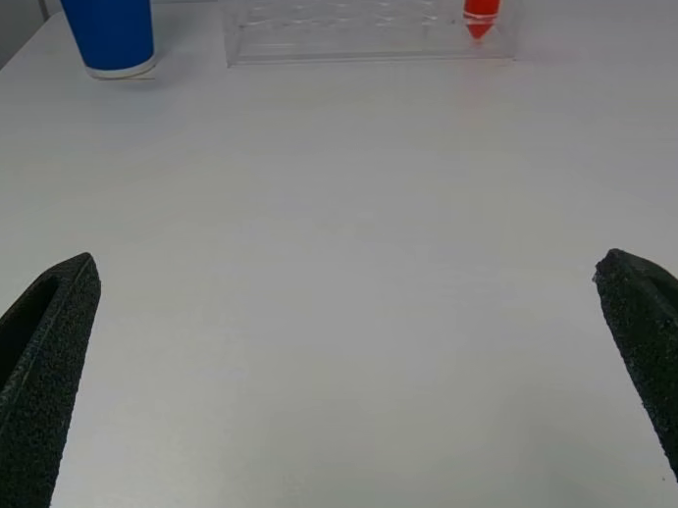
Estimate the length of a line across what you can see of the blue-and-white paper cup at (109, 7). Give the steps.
Actual size ~ 6.5 cm
Endpoints: (65, 11), (150, 5)
Size in the image = sqrt((150 - 65)**2 + (11 - 5)**2) = 85 px
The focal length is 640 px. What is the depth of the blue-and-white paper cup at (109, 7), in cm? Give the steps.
Distance = focal length * actual size / size in the image = 640 * 6.5 / 85 = 48.9 cm
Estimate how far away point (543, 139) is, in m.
0.406
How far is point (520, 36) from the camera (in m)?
0.539
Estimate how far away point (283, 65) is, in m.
0.518
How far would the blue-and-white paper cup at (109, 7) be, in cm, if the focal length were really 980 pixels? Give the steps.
Distance = focal length * actual size / size in the image = 980 * 6.5 / 85 = 74.9 cm
